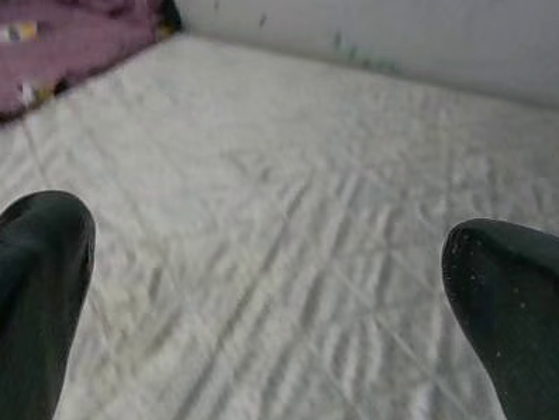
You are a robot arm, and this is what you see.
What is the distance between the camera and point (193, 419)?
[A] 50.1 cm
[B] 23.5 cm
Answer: A
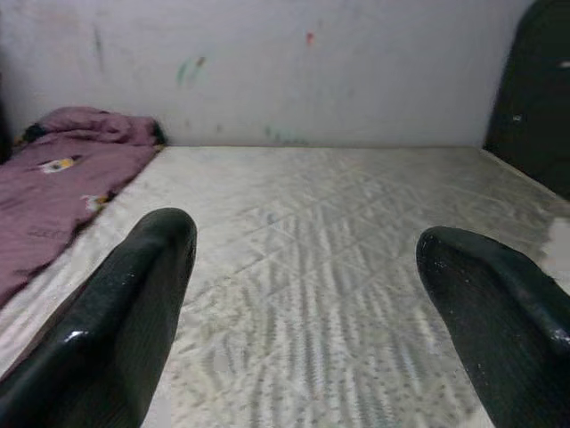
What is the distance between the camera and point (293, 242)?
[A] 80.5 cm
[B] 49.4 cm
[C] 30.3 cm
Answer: A
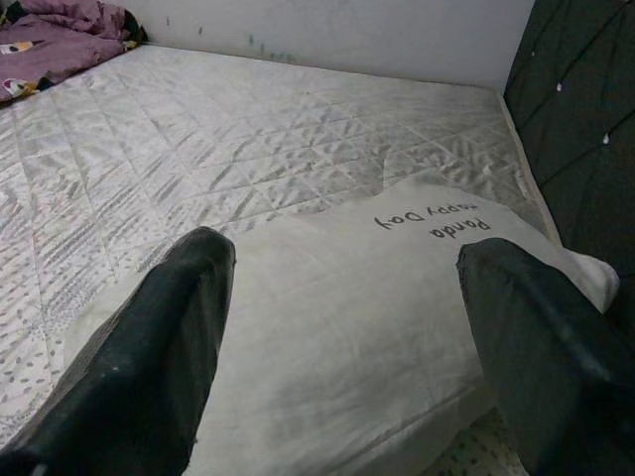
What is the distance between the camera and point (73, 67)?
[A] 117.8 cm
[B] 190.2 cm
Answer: A
